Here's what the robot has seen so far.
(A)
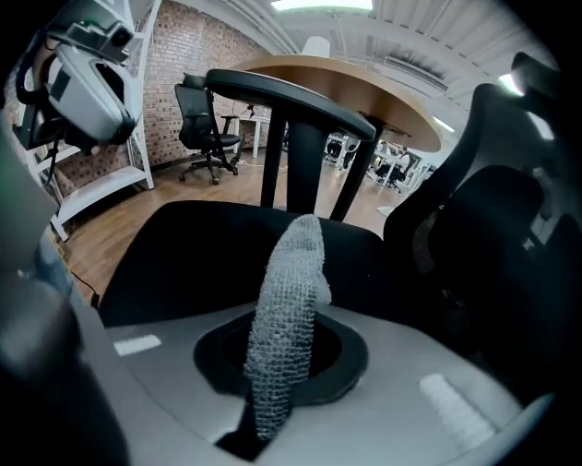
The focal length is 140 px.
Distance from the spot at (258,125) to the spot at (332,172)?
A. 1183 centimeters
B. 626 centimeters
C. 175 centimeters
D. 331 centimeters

C

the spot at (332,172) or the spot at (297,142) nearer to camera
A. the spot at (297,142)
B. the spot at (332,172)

A

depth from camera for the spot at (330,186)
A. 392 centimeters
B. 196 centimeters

B

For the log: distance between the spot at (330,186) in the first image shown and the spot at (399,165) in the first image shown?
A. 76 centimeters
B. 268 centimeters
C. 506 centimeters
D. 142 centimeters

B

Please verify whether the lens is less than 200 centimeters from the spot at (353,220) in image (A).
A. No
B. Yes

B

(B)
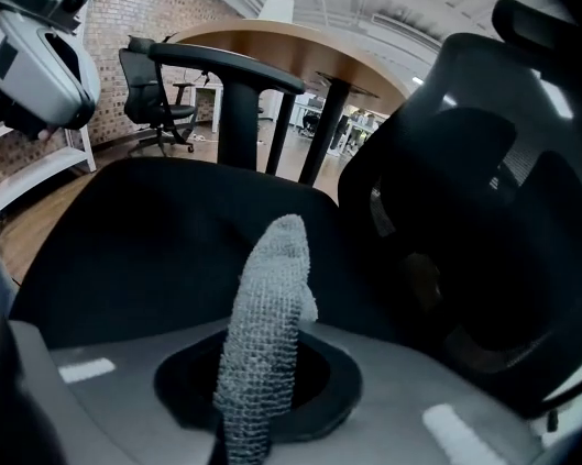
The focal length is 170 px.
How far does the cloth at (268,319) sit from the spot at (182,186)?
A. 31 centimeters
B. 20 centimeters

B

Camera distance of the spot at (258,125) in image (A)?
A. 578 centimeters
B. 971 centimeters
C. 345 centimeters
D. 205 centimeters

D

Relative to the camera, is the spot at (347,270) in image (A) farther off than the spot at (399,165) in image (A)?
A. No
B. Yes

A

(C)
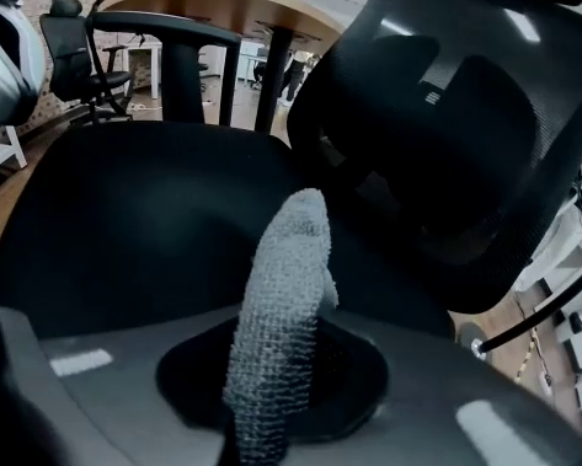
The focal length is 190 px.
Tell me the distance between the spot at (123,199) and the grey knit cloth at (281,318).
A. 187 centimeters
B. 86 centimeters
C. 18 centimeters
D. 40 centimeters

C

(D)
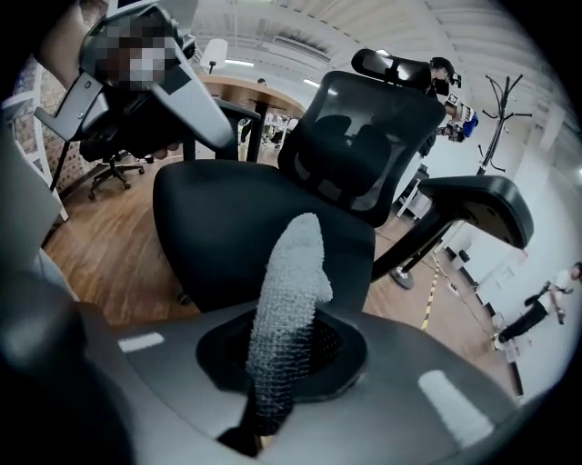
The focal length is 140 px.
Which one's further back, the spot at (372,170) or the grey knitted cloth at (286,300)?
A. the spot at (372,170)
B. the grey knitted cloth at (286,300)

A

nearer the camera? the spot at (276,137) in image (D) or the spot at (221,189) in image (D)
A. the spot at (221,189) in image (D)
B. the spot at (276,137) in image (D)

A

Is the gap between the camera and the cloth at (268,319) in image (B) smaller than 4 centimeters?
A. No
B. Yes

A

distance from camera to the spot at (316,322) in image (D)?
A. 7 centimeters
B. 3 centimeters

A

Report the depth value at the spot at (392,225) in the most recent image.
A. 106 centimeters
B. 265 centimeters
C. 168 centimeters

C

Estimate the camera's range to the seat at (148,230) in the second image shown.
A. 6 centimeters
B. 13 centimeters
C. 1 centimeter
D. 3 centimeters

B

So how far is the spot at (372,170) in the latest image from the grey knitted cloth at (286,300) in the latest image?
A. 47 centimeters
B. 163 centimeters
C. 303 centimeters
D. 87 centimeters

A

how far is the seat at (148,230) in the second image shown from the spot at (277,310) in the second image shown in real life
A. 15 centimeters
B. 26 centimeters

A

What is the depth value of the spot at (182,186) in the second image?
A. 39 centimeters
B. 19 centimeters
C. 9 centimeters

B

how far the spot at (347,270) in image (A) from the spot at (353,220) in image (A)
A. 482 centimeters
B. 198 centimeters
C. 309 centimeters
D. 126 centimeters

D

